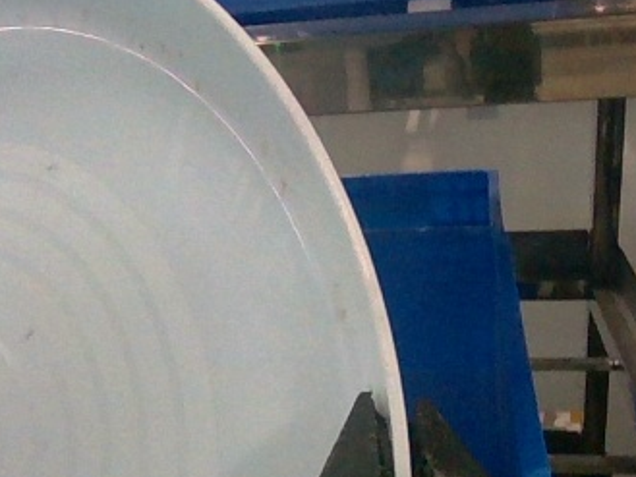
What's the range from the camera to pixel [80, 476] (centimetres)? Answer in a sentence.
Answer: By my estimate, pixel [80, 476] is 12.3 cm from the camera.
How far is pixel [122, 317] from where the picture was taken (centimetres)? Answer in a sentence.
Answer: The range from the camera to pixel [122, 317] is 12.4 cm.
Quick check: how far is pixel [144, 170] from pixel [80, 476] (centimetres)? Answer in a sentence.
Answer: A straight line from pixel [144, 170] to pixel [80, 476] would be 5.0 cm long.
